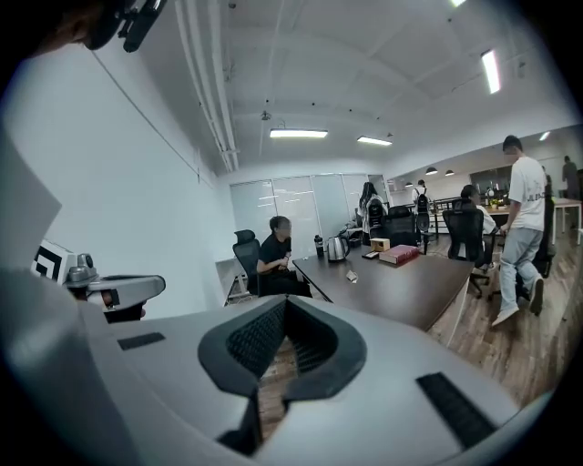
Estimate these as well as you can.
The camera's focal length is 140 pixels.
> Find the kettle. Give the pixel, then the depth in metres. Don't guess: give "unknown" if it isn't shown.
(336,248), 1.1 m
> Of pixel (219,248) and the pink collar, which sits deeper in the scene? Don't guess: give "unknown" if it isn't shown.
unknown
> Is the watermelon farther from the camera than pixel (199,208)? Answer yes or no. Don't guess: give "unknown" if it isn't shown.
unknown
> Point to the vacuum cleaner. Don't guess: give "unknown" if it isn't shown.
unknown
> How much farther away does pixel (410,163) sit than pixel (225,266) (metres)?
0.7
